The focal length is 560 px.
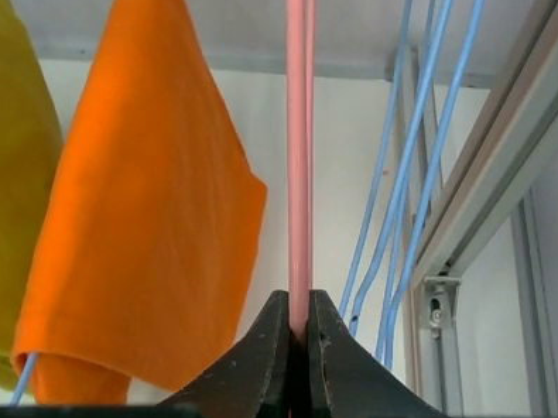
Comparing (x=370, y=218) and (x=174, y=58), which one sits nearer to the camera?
(x=174, y=58)

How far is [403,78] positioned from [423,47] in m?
0.06

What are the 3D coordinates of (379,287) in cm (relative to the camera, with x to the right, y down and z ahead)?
(10.6, 8.3, 57.7)

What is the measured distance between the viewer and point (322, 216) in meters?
0.62

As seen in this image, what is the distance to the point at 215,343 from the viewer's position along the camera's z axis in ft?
1.51

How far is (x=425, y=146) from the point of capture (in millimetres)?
621

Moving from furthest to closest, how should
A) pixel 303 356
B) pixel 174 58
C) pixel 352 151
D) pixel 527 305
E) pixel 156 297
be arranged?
pixel 352 151 → pixel 527 305 → pixel 174 58 → pixel 156 297 → pixel 303 356

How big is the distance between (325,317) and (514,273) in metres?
0.53

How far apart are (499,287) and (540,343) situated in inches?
2.85

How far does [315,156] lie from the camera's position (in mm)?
655

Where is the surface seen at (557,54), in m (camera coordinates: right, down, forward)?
(0.129, -0.072, 0.250)

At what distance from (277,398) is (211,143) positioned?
14.64 inches

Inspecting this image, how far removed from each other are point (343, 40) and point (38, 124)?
15.69 inches

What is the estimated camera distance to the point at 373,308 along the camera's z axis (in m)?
0.57

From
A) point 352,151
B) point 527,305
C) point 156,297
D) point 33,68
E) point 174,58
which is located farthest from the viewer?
point 352,151

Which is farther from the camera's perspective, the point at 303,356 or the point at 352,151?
the point at 352,151

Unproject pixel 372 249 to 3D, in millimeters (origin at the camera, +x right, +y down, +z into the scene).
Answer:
(102, 44, 598)

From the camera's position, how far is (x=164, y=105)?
0.36m

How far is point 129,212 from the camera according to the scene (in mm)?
322

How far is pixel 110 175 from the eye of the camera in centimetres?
31.6

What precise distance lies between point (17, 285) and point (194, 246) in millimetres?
118

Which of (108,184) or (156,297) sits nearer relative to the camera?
(108,184)

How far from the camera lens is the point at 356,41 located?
2.288 ft
